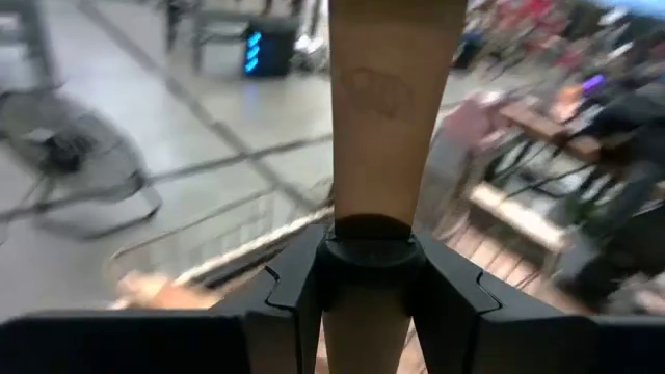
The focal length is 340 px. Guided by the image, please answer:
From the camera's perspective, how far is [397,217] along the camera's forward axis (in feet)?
0.275

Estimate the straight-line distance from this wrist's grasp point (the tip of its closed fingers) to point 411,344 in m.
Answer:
0.385

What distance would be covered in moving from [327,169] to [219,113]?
1.084m

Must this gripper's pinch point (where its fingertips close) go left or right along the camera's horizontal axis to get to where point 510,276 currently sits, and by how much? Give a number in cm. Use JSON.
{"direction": "right", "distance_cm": 30.0}

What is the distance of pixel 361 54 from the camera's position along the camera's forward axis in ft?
0.198

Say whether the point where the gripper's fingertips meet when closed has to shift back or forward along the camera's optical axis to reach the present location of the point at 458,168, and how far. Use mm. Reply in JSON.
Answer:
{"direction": "forward", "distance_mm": 423}

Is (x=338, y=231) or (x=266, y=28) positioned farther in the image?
(x=266, y=28)

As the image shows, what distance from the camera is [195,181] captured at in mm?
2022

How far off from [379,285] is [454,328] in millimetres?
19

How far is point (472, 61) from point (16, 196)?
5.335 metres

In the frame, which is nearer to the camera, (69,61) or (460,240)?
(460,240)

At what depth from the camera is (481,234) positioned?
2.215 ft

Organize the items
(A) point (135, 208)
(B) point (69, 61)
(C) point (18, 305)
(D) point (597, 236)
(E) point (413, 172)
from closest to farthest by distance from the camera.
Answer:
(E) point (413, 172) < (D) point (597, 236) < (C) point (18, 305) < (A) point (135, 208) < (B) point (69, 61)

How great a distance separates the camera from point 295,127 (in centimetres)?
295.4

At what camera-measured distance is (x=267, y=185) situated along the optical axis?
2150mm

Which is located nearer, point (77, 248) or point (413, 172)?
point (413, 172)

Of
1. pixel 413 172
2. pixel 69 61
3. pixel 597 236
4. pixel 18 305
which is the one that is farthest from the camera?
pixel 69 61

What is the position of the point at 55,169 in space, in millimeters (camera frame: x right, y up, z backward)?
(-1173, 84, -1397)

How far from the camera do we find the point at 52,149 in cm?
134.5

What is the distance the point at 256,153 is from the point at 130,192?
1056 millimetres

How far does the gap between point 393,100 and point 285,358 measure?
5.0cm

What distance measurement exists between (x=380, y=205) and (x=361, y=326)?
0.110 feet

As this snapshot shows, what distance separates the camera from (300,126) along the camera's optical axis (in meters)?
2.999

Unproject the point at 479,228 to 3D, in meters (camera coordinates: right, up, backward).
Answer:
(0.298, -0.079, -0.691)

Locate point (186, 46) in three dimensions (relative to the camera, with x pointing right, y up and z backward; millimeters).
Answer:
(-1625, 1575, -3661)

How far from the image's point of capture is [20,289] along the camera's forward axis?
124.0 centimetres

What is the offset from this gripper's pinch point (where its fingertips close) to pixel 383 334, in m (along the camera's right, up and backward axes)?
(0.003, -0.020, 0.019)
